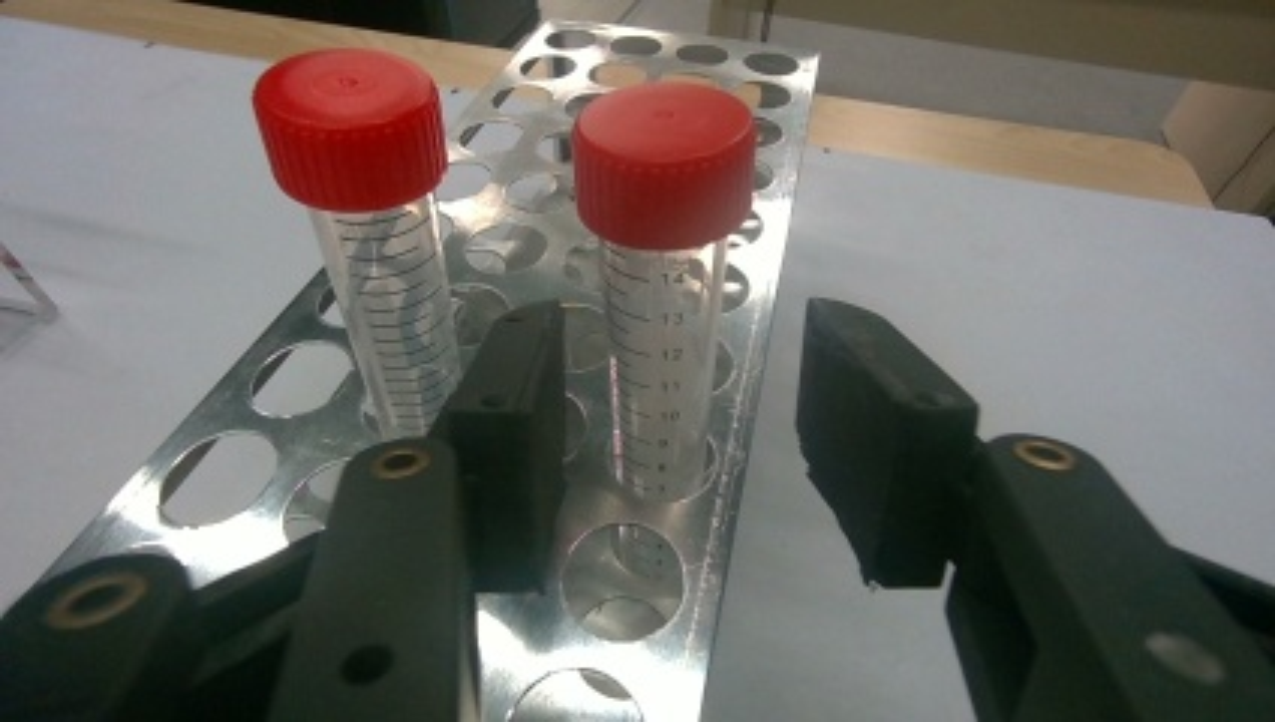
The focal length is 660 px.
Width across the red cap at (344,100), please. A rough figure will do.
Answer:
2 cm
